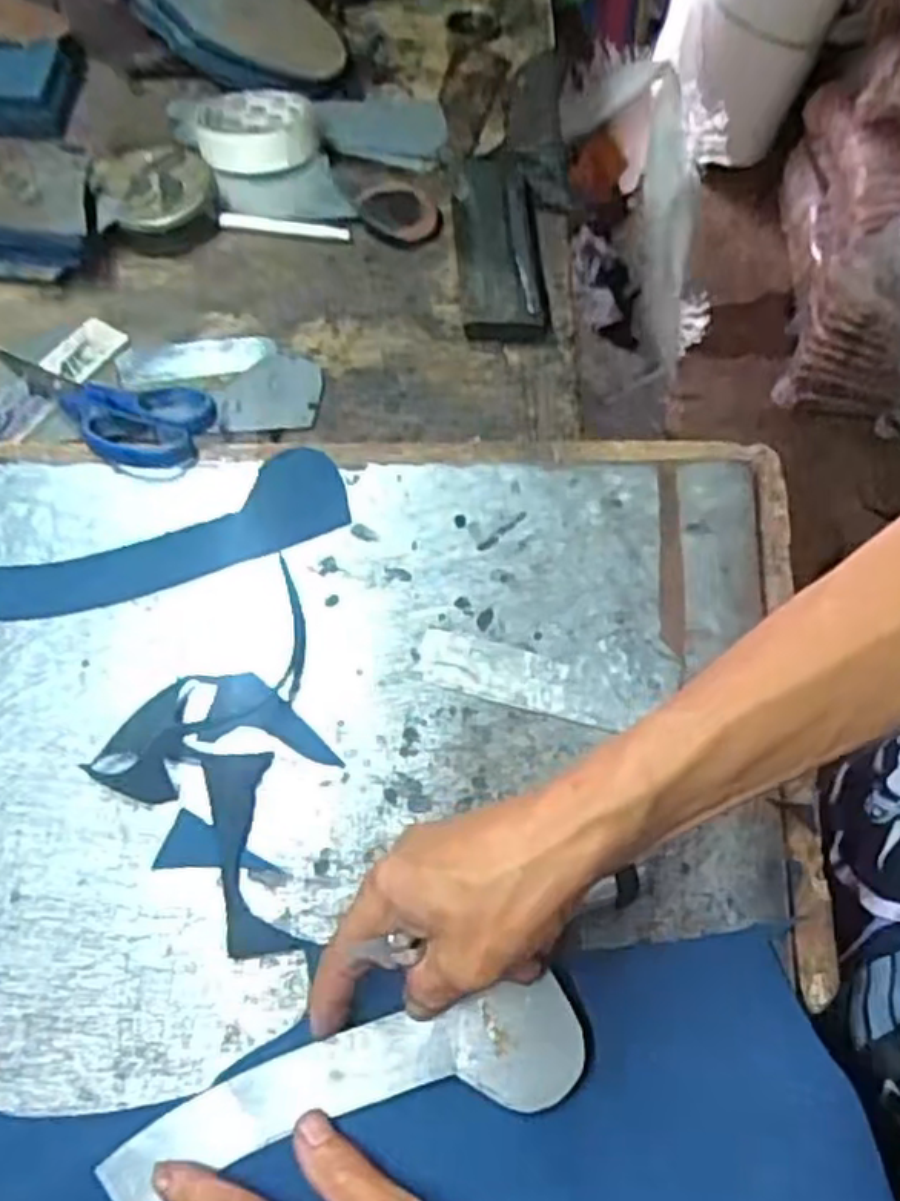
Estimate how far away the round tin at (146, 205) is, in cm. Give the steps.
Edges: (91, 191), (218, 191)
Real span: about 8.5 cm
Apparent span = 218 - 91 = 127 px
Focal length: about 960 px
Distance = focal length * real span / apparent span = 960 * 8.5 / 127 = 64.3 cm
